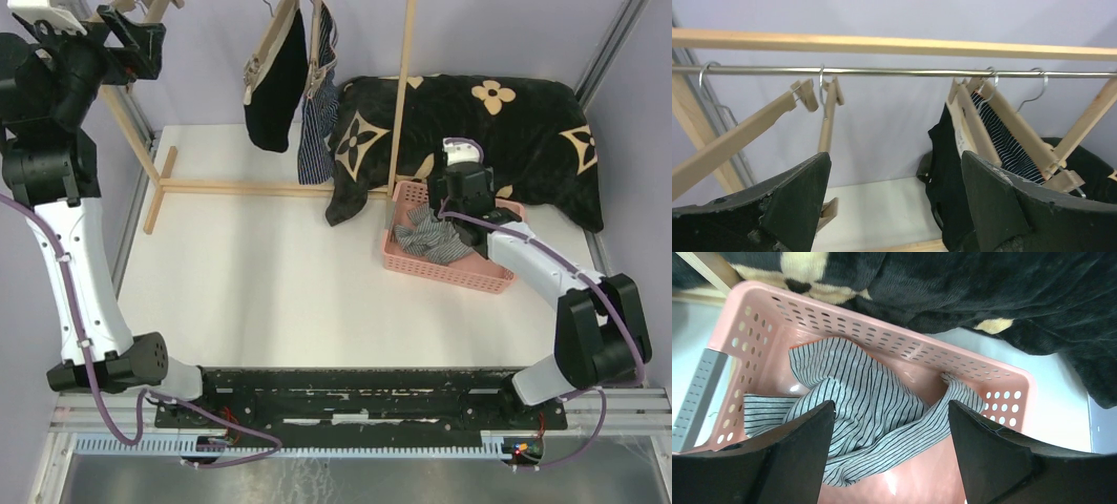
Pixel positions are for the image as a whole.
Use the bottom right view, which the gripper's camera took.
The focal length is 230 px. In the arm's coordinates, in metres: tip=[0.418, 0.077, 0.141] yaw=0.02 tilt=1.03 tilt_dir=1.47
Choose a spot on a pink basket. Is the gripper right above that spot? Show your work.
Pink basket: pixel (892, 342)
Where the gripper would land: (876, 405)
Gap right in the image: about 0.016 m
Gap up in the image: about 0.065 m
Image right, in the arm's axes = (cos(yaw), sin(yaw)) = (cos(0.02), sin(0.02)) = (1.000, 0.020)
Image up, in the arm's axes = (-sin(yaw), cos(yaw)) = (-0.020, 1.000)
Move = gap right * image right + gap up * image up = 0.016 * (1.000, 0.020) + 0.065 * (-0.020, 1.000) = (0.015, 0.065) m
Goal = tip + move = (0.418, 0.077) + (0.015, 0.065) = (0.433, 0.142) m
Length of the move = sqrt(0.015^2 + 0.065^2) = 0.067 m
Lined up (within 0.02 m)? 0.067 >= 0.02, so no
